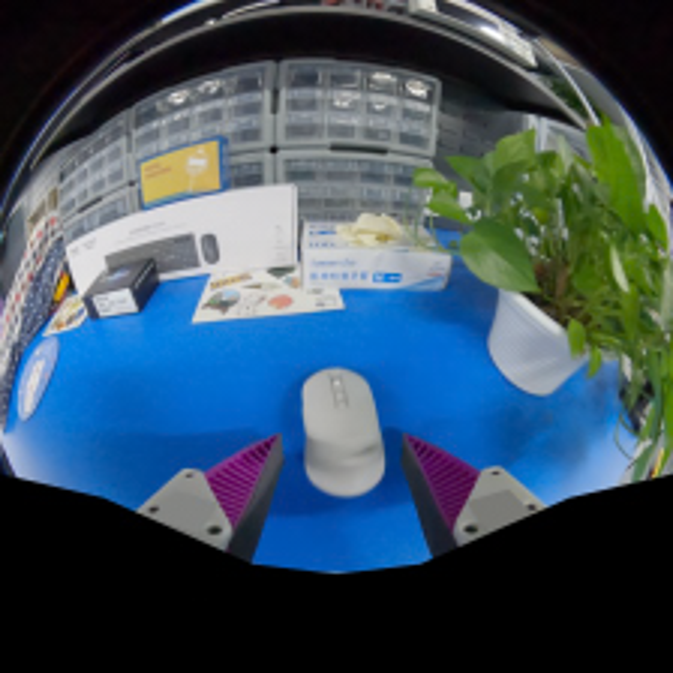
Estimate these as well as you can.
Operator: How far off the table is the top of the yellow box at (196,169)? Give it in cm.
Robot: 21.9
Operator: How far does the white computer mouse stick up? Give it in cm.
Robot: 3.5
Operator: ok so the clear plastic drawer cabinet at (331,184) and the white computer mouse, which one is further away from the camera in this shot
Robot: clear plastic drawer cabinet
